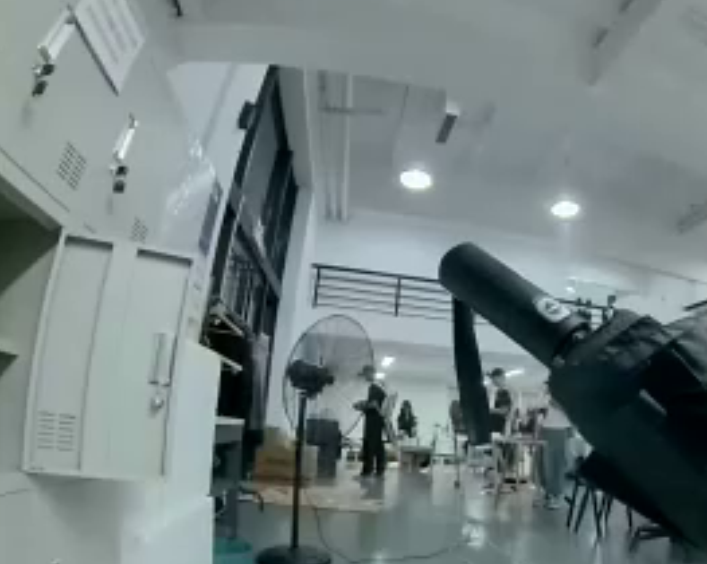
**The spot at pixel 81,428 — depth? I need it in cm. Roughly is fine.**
63 centimeters

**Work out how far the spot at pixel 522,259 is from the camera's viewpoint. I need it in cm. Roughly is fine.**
572 centimeters

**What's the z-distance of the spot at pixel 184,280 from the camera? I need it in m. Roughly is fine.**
0.78 meters

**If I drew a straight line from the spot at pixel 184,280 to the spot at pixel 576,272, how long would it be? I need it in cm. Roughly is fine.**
592 centimeters

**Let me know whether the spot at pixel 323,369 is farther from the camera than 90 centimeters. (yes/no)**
yes

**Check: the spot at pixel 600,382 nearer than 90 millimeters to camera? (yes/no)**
no

